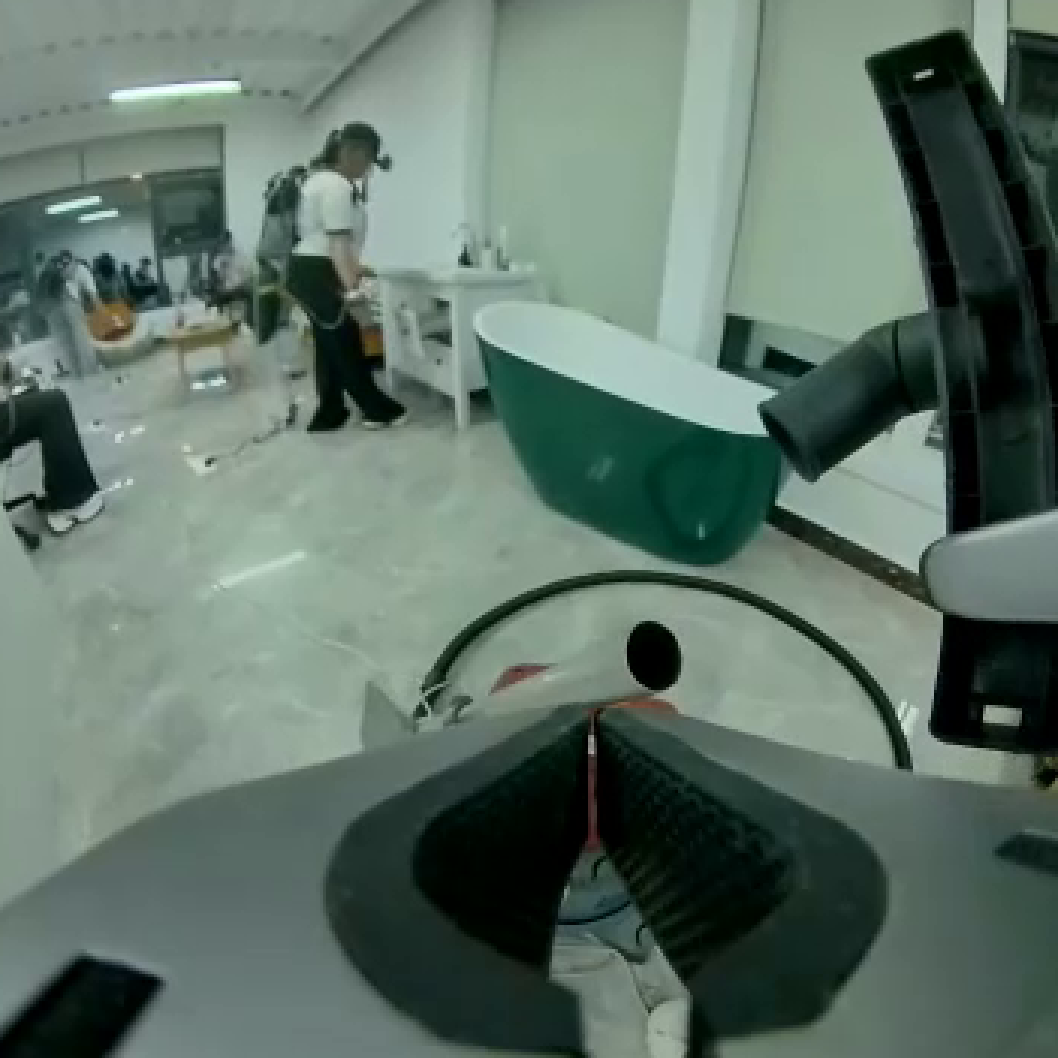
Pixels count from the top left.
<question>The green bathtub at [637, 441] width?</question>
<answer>Roughly 1023 millimeters.</answer>
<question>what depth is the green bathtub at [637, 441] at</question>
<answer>Roughly 1316 millimeters.</answer>
